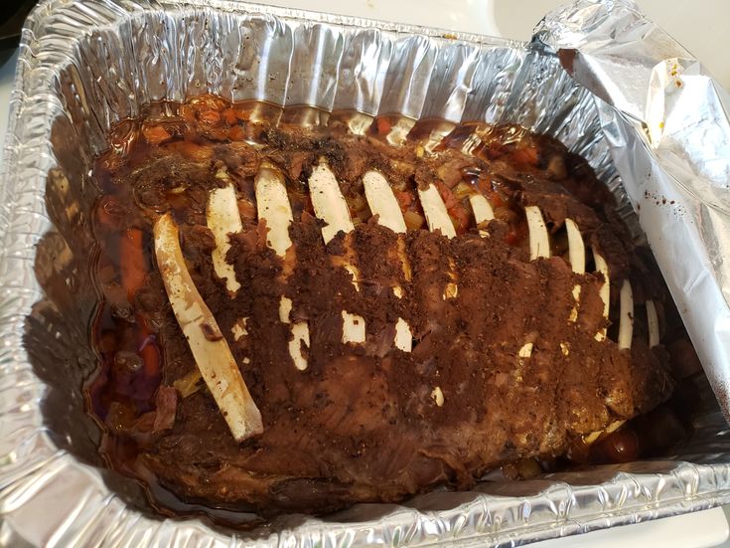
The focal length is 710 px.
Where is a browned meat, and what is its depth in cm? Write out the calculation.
Pixel: (370, 381)
Edge pixels: (100, 329), (660, 349)
Size in the image = √((660 − 100)² + (349 − 329)²) = 560 px
Real size ≈ 39.9 cm
Depth = focal length × real size ÷ size in the image = 710 × 39.9 ÷ 560 = 50.6 cm
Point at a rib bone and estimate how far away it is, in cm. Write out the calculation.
Pixel: (204, 336)
Edge pixels: (156, 223), (249, 436)
Size in the image = √((249 − 156)² + (436 − 223)²) = 232 px
Real size ≈ 15.4 cm
Depth = focal length × real size ÷ size in the image = 710 × 15.4 ÷ 232 = 47.1 cm
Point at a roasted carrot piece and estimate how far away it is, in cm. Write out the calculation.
Pixel: (132, 262)
Edge pixels: (131, 229), (131, 300)
Size in the image = 300 − 229 = 71 px
Real size ≈ 5.2 cm
Depth = focal length × real size ÷ size in the image = 710 × 5.2 ÷ 71 = 52.0 cm
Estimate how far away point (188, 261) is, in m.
0.513
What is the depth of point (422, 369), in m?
0.496
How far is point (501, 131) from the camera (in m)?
0.688
